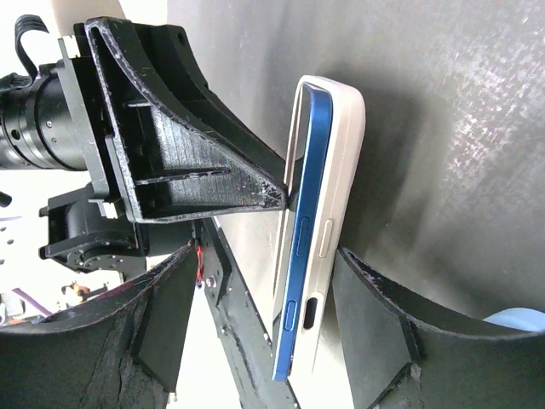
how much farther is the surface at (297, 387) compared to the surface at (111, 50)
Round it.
approx. 9 cm
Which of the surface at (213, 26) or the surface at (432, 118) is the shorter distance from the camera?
the surface at (432, 118)
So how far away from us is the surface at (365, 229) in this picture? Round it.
approx. 16 cm
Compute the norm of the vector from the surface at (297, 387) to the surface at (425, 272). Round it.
approx. 16 cm
